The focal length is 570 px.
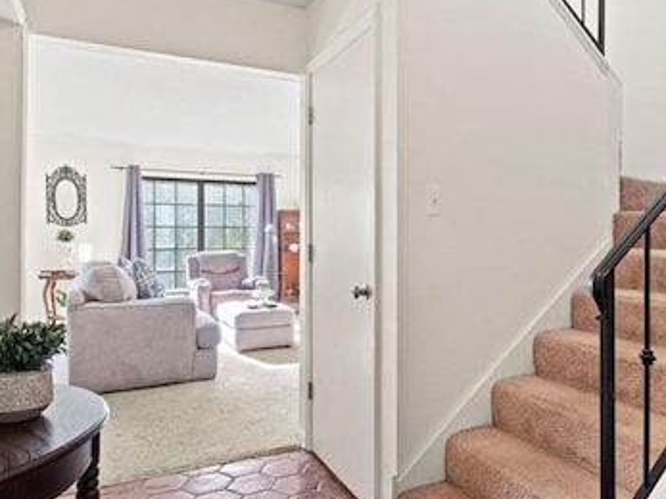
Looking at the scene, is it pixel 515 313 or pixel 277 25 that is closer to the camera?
pixel 515 313

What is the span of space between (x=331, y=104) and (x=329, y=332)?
1161mm

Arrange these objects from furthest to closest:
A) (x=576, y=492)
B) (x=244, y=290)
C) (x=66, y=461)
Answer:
(x=244, y=290) → (x=576, y=492) → (x=66, y=461)

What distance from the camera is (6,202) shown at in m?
2.57

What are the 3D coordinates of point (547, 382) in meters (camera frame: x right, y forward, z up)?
(0.92, 2.33, -0.57)

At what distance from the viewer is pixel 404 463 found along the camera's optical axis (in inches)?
89.3

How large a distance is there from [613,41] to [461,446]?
2984 mm

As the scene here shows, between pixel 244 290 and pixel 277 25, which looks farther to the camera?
pixel 244 290

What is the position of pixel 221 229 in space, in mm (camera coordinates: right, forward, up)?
(-1681, 9199, 330)

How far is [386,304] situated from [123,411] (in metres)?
2.56

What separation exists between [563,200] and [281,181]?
705 centimetres

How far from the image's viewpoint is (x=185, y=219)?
900cm

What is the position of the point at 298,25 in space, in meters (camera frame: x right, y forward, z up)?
(-0.18, 3.21, 1.26)

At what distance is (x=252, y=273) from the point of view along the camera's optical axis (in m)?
9.01

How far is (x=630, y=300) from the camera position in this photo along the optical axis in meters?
2.30

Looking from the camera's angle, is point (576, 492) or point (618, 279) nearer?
point (576, 492)

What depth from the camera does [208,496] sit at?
2.75 m

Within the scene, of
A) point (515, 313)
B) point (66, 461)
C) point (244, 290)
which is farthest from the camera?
point (244, 290)

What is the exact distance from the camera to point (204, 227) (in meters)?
9.11

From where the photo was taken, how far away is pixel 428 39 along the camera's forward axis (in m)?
2.25

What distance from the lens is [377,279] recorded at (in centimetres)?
236

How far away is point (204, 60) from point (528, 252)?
6.26 feet

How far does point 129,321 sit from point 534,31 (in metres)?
3.60
